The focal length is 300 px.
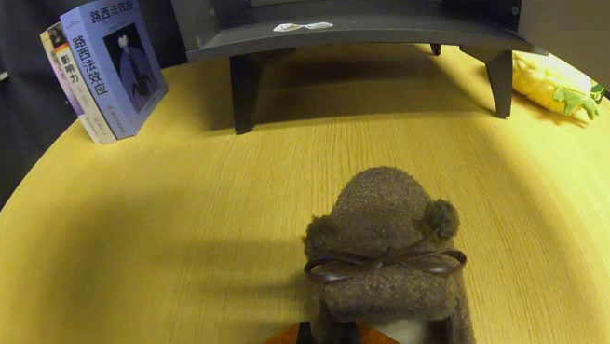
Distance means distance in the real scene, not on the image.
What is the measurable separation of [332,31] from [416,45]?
15.11 inches

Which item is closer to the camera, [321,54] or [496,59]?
[496,59]

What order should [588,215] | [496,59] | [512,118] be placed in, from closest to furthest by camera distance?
[588,215] < [496,59] < [512,118]

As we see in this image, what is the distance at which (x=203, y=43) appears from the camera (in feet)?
0.875

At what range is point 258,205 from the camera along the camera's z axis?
0.879ft

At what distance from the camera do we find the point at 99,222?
0.277 metres

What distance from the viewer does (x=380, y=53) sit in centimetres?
50.7

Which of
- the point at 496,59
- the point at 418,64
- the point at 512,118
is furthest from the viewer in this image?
the point at 418,64

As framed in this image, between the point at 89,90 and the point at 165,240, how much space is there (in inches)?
11.43

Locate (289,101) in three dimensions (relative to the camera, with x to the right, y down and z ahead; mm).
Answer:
(-22, -109, 400)

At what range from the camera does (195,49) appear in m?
0.260

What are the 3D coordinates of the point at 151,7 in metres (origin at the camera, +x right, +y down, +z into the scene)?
(-0.340, -0.419, 0.513)

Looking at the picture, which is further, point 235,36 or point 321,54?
point 321,54

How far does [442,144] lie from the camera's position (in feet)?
1.002

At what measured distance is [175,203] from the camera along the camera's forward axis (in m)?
0.283

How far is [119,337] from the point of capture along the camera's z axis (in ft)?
0.586

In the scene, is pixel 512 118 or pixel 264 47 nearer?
pixel 264 47

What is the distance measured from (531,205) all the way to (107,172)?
49.4 cm

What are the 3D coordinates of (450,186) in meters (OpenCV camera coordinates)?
(0.134, 0.014, 0.259)

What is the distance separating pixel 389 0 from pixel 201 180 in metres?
0.410

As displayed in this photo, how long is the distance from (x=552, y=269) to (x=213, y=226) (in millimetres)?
299

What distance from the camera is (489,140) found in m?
0.305
